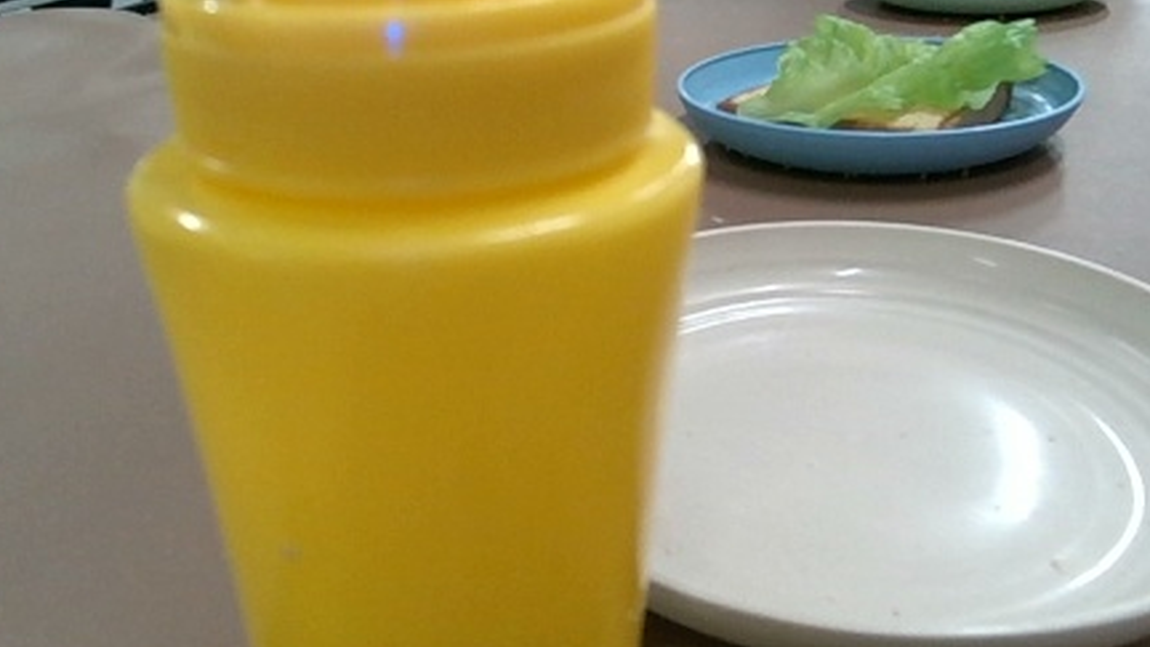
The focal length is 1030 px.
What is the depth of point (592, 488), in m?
0.085
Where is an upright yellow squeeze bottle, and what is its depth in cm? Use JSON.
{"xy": [413, 390], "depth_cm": 7.3}
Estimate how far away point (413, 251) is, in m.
0.069
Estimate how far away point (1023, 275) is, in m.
0.318
